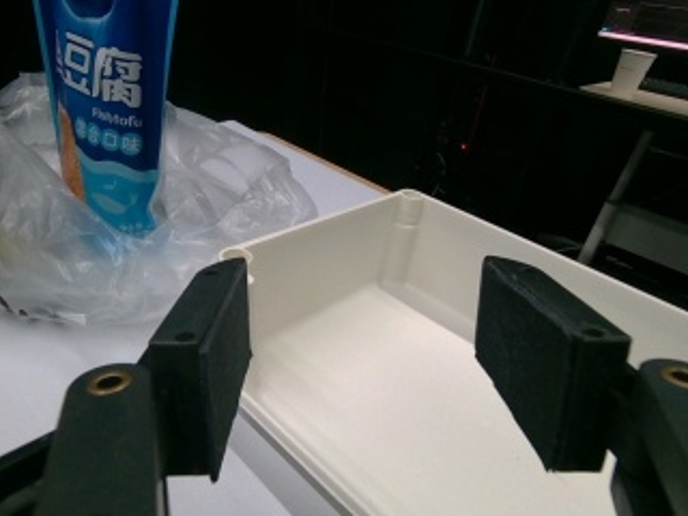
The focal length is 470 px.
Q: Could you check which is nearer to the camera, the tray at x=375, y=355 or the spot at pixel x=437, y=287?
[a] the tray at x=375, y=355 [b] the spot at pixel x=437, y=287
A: a
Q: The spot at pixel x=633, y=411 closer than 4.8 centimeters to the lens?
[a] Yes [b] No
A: b
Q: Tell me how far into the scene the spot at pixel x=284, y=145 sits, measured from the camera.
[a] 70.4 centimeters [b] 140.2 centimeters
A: a
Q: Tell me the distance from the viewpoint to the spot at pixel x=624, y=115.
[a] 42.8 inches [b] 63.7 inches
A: a
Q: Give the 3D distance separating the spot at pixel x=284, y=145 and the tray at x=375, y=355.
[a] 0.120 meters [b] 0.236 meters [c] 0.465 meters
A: c
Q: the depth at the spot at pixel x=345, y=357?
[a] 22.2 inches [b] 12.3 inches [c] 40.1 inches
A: b
